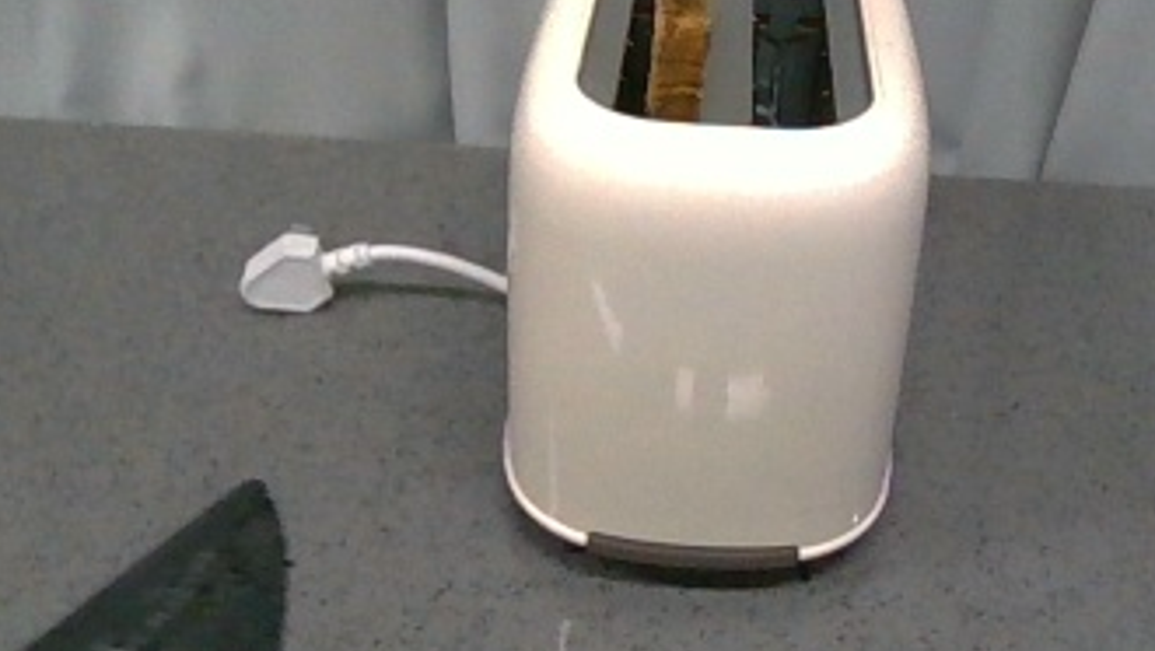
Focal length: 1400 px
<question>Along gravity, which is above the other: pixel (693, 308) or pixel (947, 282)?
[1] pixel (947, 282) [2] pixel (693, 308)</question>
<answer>[2] pixel (693, 308)</answer>
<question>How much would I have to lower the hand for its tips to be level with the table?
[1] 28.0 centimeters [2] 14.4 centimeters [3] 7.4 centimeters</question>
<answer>[1] 28.0 centimeters</answer>
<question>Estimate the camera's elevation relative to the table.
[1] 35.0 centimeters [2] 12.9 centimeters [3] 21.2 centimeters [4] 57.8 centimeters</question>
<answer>[1] 35.0 centimeters</answer>
